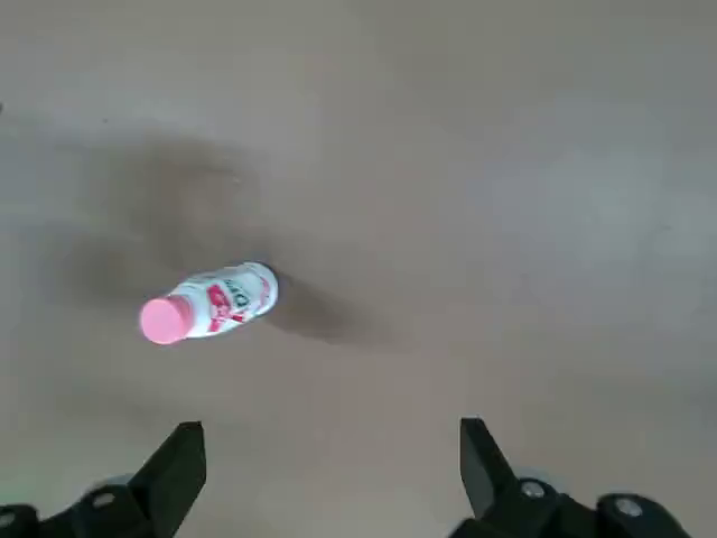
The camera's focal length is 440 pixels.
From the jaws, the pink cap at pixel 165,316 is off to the left as seen in the photo.
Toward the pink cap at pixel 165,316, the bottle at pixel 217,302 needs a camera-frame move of 0.029 m left, 0.009 m down and 0.044 m back.
